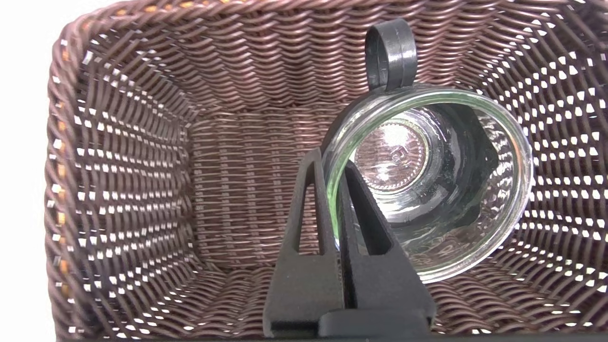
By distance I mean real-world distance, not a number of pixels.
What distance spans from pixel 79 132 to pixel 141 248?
7.7 cm

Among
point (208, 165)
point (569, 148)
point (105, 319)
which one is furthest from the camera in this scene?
point (208, 165)

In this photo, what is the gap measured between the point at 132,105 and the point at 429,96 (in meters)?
0.18

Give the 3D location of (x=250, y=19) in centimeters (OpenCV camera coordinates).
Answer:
(-2.9, -8.5, 16.8)

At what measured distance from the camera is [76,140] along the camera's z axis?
0.527 ft

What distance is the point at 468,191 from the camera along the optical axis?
18.3 centimetres

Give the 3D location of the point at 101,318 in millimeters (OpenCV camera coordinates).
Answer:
(-103, 74, 155)

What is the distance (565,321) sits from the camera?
0.15 meters

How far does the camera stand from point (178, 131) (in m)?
0.24

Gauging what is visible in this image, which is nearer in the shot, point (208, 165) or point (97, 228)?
point (97, 228)

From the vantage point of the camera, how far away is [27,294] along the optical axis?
25.0 centimetres

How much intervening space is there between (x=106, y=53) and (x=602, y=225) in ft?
0.96

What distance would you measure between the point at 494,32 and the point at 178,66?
0.20 m

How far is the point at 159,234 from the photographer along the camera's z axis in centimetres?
20.8

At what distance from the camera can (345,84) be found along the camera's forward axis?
231 mm

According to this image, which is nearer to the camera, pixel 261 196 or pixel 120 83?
pixel 120 83

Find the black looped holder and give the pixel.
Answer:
[402, 60]

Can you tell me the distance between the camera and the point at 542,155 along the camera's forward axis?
201 mm
